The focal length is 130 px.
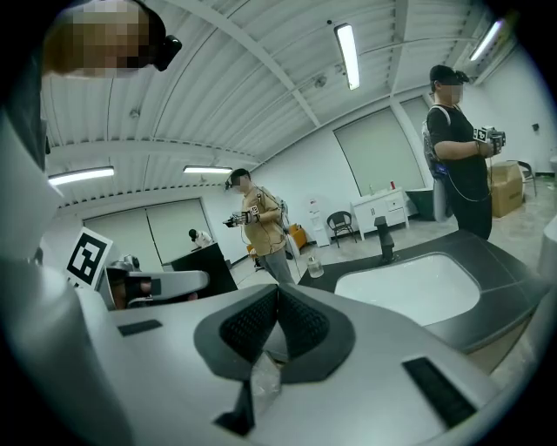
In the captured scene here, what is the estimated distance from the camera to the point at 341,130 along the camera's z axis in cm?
258.9

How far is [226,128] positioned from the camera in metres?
2.00

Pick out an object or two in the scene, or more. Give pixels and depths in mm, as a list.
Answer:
- bottle (316, 267): 558 mm

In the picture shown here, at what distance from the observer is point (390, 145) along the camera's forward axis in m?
2.14

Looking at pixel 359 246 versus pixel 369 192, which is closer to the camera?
pixel 359 246

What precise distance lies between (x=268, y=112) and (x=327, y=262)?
290.0cm

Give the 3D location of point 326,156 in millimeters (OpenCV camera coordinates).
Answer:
(1157, -1532, 2871)

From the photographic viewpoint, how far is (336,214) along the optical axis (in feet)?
9.38

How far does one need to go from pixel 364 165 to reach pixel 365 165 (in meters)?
0.02

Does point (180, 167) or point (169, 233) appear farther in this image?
point (169, 233)

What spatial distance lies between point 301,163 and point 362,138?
1591mm

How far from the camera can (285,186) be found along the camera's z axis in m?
3.56

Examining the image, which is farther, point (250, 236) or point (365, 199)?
point (365, 199)

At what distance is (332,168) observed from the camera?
2.87 m

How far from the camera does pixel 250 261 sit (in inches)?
155.80

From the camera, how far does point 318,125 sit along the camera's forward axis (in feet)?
8.27

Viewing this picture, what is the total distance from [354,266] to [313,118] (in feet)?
9.61

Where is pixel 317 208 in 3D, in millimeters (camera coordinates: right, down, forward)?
(891, -266, 2949)
